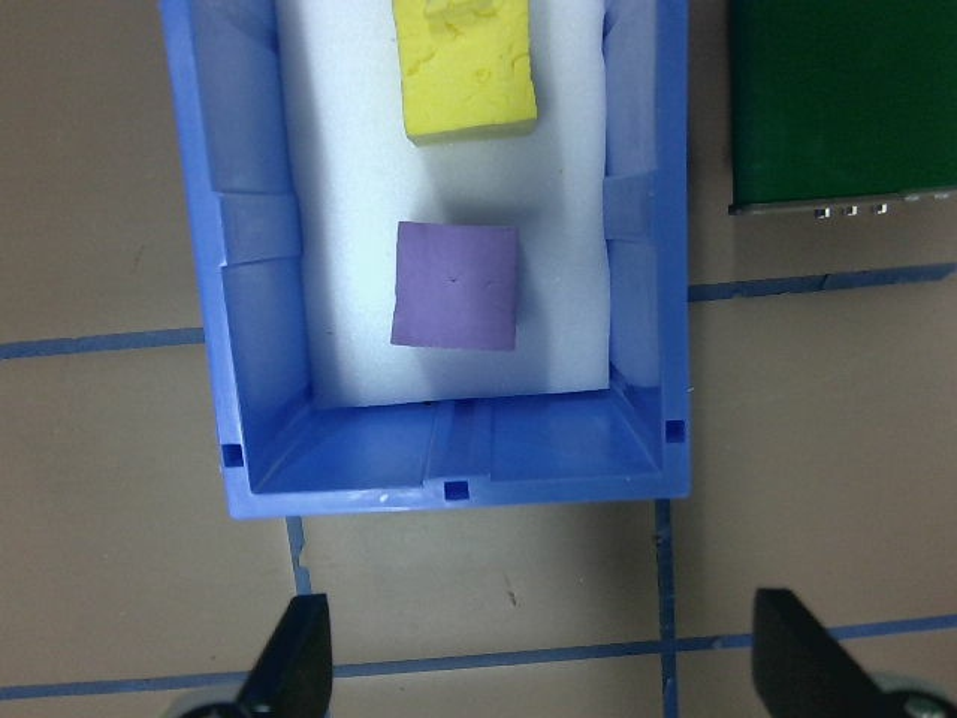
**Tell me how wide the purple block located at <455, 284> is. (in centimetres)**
It's about 6 cm across.

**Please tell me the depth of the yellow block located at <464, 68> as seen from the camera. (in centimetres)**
Somewhere near 31 cm.

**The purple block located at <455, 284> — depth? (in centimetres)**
Somewhere near 34 cm.

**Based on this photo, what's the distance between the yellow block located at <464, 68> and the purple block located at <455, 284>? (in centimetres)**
Best guess: 10 cm.

